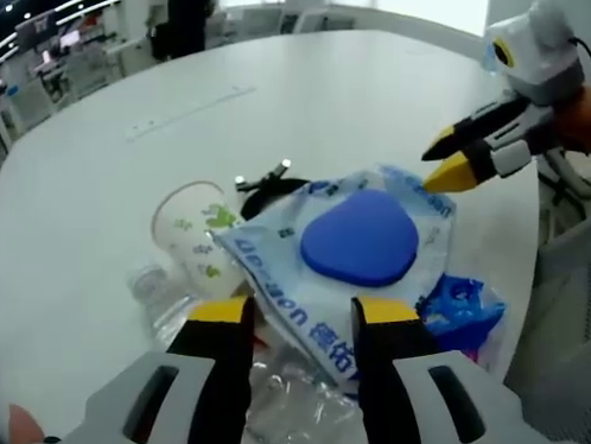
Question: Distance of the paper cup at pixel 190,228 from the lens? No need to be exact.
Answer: 16 cm.

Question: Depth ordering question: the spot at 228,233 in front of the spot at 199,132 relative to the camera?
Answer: yes

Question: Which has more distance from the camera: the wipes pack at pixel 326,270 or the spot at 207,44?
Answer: The spot at 207,44, by depth.

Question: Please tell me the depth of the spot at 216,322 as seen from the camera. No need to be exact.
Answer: 9 cm.

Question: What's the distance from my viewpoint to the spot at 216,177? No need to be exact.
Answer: The depth is 28 cm.

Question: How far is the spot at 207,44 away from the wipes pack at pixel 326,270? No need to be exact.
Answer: Looks like 279 cm.

